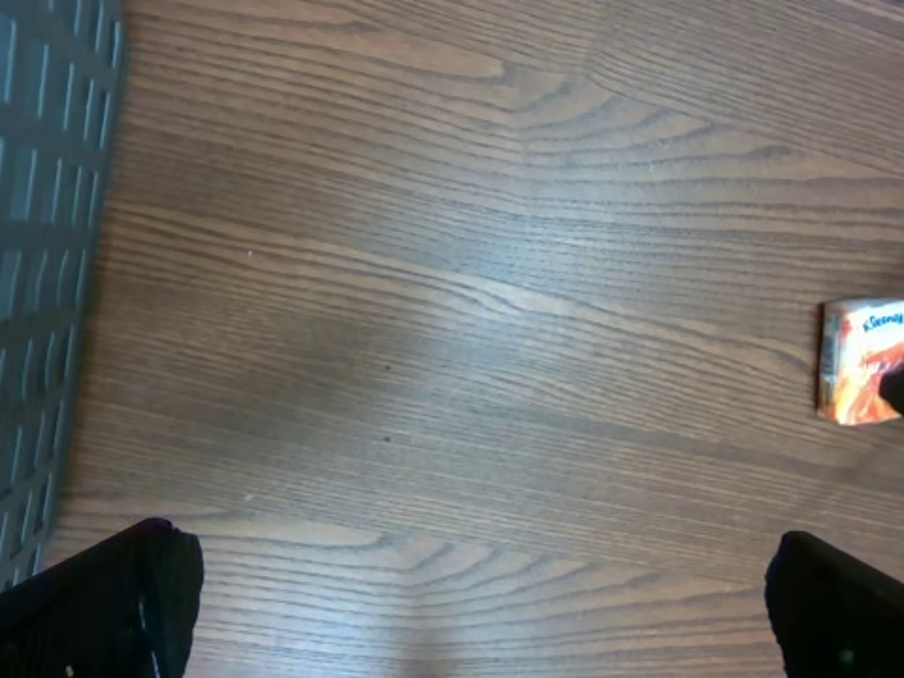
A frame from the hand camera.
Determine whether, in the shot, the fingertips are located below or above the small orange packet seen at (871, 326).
below
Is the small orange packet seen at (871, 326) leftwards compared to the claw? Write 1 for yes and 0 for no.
0
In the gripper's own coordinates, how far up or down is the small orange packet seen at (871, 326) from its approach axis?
down: 3.4in
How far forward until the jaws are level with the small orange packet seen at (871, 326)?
10.9in
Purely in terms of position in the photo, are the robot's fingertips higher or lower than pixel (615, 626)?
higher
